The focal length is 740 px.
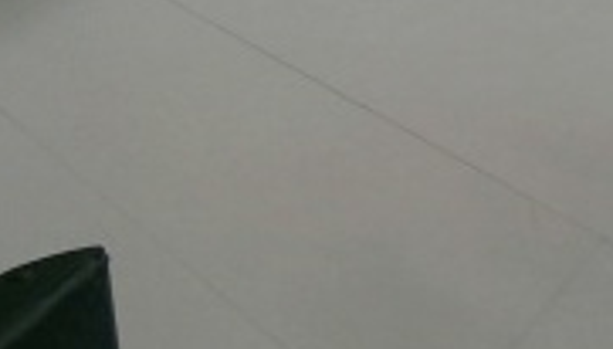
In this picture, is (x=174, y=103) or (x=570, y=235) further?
(x=174, y=103)

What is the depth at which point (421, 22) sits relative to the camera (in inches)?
12.33

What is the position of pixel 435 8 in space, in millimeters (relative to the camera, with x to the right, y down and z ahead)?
(55, -70, 313)

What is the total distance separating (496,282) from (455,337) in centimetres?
2.3

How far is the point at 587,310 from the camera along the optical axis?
0.702 feet

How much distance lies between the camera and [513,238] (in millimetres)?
237

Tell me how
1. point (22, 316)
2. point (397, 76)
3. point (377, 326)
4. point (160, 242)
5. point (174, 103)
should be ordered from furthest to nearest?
point (174, 103) → point (397, 76) → point (160, 242) → point (377, 326) → point (22, 316)

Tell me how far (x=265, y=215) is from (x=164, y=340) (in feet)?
0.185

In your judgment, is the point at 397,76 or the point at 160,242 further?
the point at 397,76

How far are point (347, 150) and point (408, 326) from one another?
80mm

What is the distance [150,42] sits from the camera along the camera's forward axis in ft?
1.162

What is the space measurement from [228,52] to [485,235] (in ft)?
0.498

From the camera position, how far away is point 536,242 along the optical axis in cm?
23.4

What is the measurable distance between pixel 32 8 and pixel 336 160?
0.202m

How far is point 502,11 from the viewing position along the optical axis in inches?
11.96

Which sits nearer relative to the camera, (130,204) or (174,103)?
(130,204)

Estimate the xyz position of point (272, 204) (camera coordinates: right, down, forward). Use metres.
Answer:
(-0.011, 0.011, 0.274)

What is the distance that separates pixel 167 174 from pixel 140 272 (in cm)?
4.4

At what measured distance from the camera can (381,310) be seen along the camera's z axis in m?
0.234

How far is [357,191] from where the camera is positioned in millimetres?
267

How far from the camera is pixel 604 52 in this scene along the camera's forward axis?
27.9cm

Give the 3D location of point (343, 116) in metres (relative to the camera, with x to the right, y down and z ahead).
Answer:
(0.016, -0.022, 0.293)

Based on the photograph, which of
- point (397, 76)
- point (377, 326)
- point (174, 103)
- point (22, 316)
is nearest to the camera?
point (22, 316)
